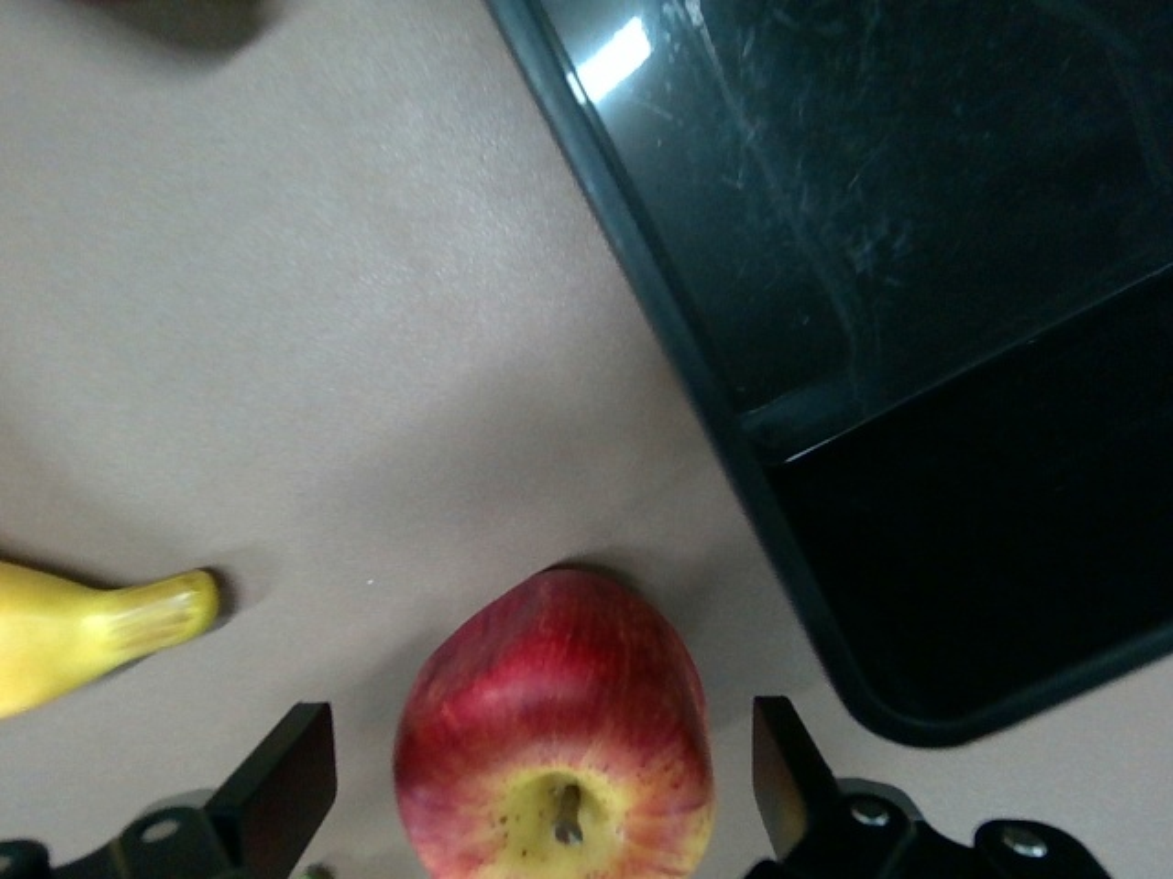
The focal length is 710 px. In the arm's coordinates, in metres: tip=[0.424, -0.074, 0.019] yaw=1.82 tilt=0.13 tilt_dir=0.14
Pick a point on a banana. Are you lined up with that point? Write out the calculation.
Banana: at (66, 632)
Spot straight below the gripper: (547, 715)
Offset right in the image ≈ -0.116 m
Offset up in the image ≈ 0.018 m
Image right, in the arm's axes = (cos(yaw), sin(yaw)) = (cos(1.82), sin(1.82)) = (-0.247, 0.969)
Image up, in the arm's axes = (-sin(yaw), cos(yaw)) = (-0.969, -0.247)
Move = offset right × image right + offset up × image up = -0.116 × (-0.247, 0.969) + 0.018 × (-0.969, -0.247) = (0.011, -0.117) m
Goal = tip + move = (0.424, -0.074) + (0.011, -0.117) = (0.435, -0.191) m
Length of the move = √(0.011² + (-0.117)²) = 0.118 m
Lined up (within 0.02 m)? 0.118 ≥ 0.02, so no
